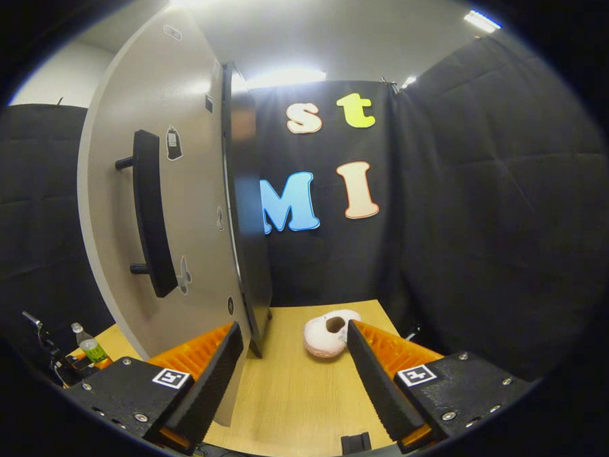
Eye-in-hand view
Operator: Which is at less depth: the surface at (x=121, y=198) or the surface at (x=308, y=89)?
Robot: The surface at (x=121, y=198)
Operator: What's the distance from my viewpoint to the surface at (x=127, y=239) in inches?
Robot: About 4.8 inches
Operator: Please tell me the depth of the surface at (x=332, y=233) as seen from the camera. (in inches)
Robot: About 35.6 inches
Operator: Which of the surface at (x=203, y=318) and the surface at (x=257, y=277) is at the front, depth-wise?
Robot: The surface at (x=203, y=318)
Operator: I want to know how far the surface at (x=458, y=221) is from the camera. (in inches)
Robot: About 23.1 inches
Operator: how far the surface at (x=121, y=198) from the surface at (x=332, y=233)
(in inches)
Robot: About 32.6 inches
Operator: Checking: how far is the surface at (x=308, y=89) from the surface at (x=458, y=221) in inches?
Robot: About 39.4 inches
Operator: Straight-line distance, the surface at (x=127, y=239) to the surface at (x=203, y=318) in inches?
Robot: About 6.6 inches
